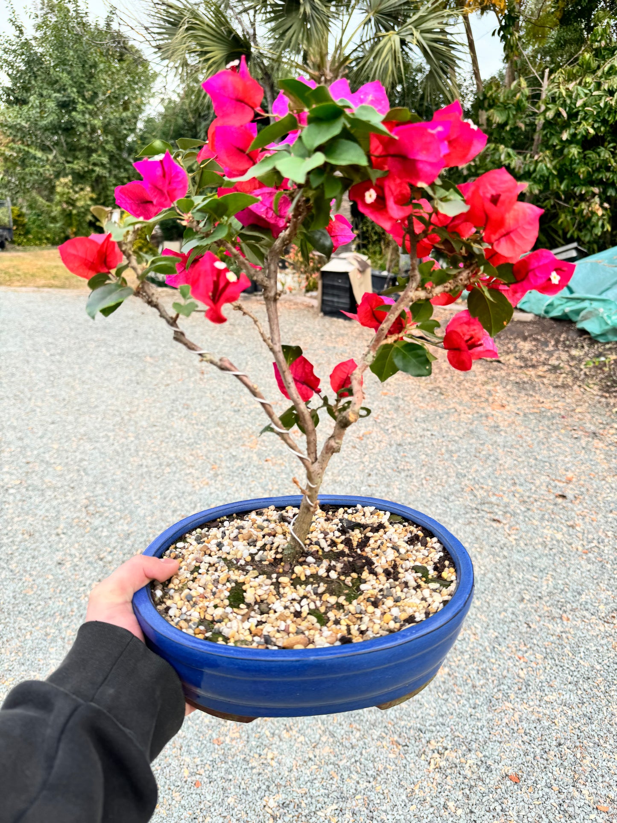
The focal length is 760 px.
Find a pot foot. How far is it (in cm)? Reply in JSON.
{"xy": [220, 713], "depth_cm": 60.2}
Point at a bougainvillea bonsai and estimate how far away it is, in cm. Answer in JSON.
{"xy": [299, 209], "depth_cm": 55.7}
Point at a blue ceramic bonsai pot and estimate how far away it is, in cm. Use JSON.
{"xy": [306, 667], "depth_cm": 54.9}
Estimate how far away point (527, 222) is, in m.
0.519
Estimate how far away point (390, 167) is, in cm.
50.2
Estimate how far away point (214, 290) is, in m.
0.545
